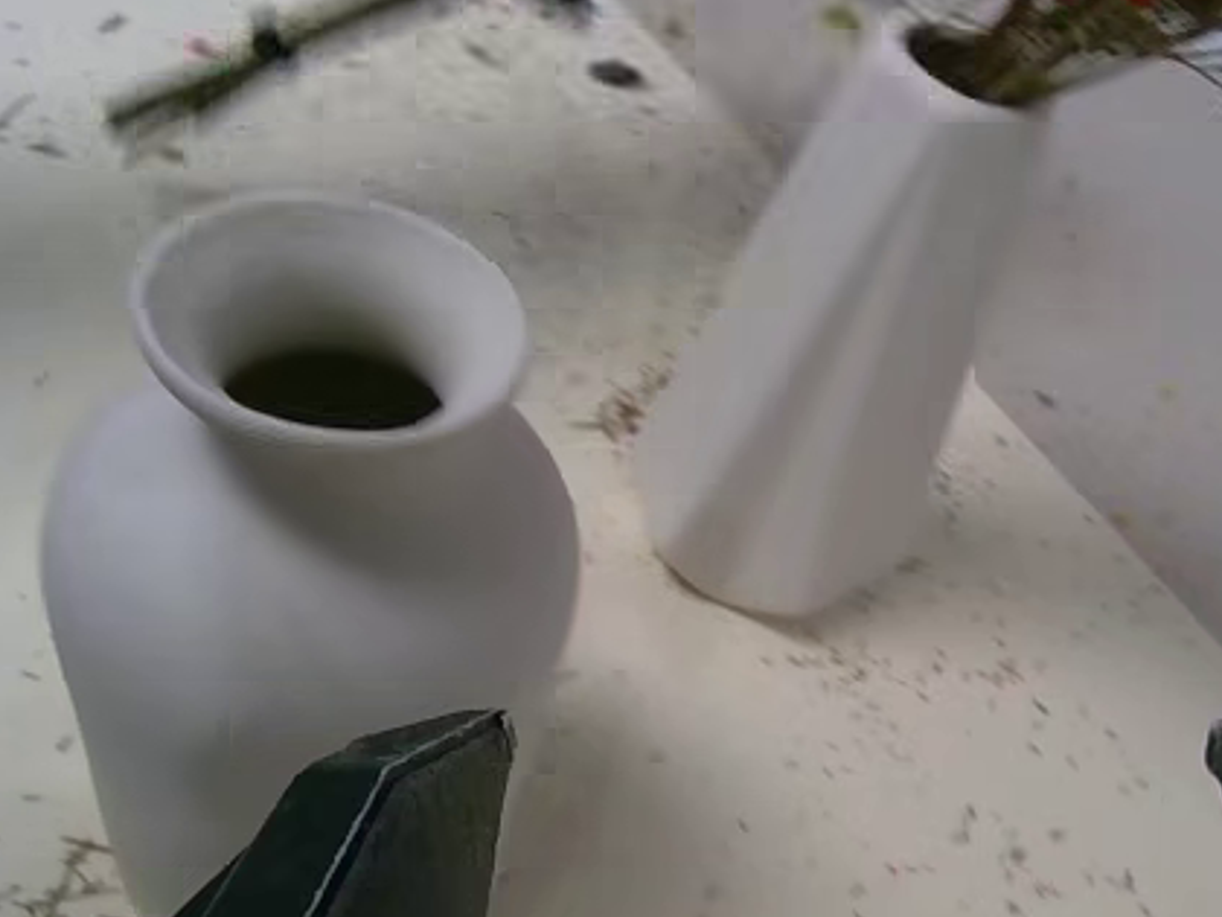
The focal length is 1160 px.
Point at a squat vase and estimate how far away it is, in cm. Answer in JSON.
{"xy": [309, 563], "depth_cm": 13.9}
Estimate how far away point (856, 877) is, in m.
0.280
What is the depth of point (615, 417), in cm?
34.4
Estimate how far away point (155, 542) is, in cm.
14.1
